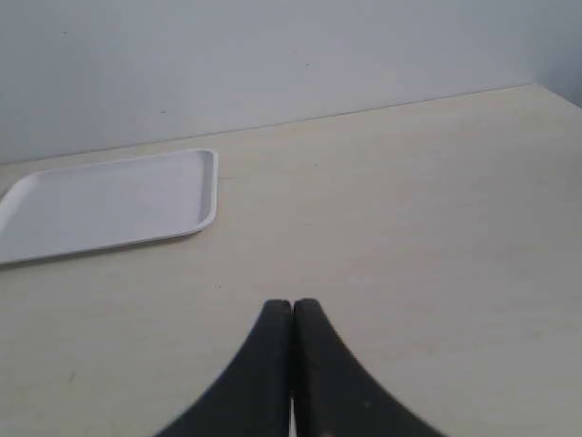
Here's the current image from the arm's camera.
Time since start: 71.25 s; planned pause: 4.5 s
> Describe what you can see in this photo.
A mostly bare, light brown surface fills much of the view, with a shallow white tray on its left side. A plain pale wall is behind it. A dark, pointed shape, likely the gripper, reaches up from the bottom edge.
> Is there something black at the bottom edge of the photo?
Yes, there is.
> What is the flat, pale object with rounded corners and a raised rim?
It is a shallow white tray.
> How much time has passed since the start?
71.25 s have passed since the start.
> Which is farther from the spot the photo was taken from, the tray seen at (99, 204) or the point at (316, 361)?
The tray seen at (99, 204).
